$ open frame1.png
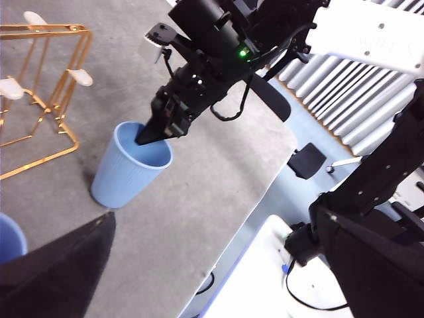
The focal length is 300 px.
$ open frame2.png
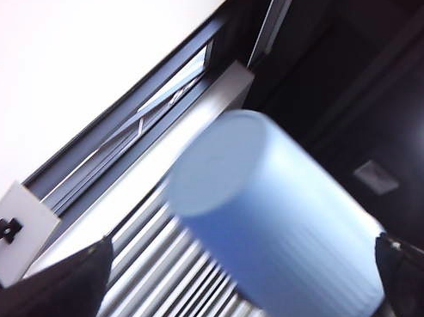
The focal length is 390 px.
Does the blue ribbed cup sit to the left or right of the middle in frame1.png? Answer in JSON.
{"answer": "left"}

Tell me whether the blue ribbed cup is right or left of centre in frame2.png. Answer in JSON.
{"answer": "right"}

